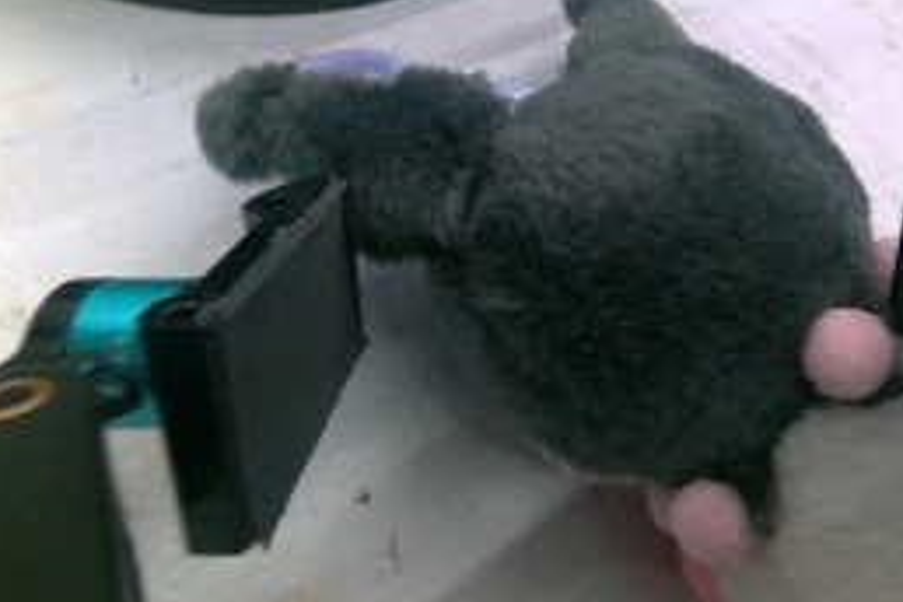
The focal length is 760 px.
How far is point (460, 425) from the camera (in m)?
0.118
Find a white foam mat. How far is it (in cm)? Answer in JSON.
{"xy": [29, 127], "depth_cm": 12.4}
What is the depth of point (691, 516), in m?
0.100
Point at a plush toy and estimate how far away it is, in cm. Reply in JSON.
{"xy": [638, 285], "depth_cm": 9.9}
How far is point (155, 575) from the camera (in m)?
0.094
